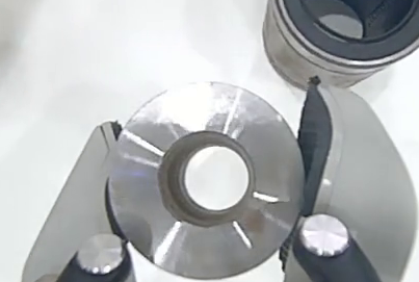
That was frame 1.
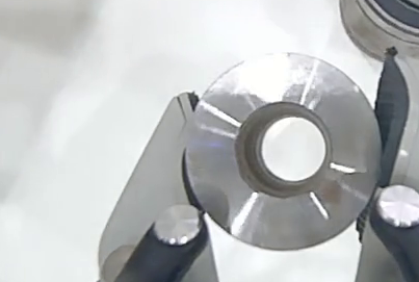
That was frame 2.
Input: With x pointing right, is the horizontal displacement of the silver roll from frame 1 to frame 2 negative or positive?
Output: positive
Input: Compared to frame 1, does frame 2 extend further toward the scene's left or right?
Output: left
